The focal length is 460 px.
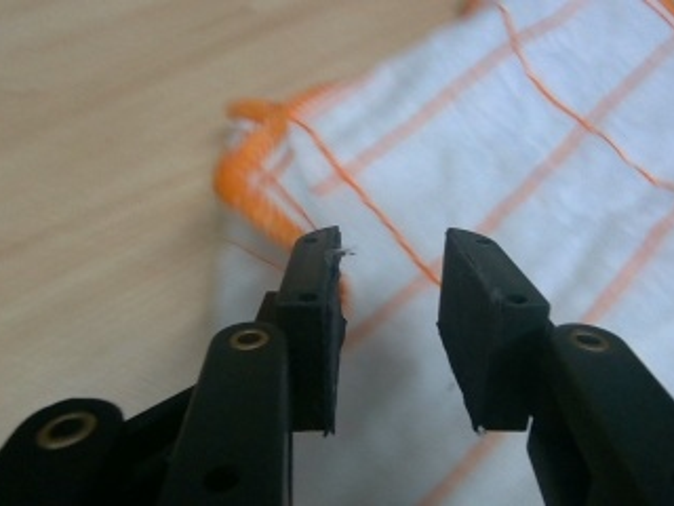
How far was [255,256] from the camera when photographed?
0.461ft

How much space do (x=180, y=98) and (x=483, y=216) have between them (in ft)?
0.389

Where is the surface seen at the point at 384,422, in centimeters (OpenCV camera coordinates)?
(1.2, 4.4, 11.8)

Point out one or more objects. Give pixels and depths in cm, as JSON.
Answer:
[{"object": "cloth", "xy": [557, 135], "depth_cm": 17.4}]

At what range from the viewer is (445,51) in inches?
7.67

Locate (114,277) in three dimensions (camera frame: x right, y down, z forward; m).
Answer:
(-0.065, 0.007, 0.135)

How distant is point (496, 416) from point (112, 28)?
204 mm

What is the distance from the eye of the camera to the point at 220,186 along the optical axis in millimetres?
152

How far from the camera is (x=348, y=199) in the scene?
0.501ft

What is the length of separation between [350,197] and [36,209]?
0.324 feet

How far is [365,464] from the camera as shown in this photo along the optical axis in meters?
0.113

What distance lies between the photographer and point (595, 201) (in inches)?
6.23

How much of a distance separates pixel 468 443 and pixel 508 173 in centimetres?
9.4

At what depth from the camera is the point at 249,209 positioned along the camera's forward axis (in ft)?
0.487

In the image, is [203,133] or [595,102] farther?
[595,102]

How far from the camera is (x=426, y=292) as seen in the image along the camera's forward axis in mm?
137

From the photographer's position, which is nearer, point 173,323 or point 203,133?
point 173,323

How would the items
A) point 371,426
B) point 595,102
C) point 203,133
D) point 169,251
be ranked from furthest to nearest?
point 595,102, point 203,133, point 169,251, point 371,426
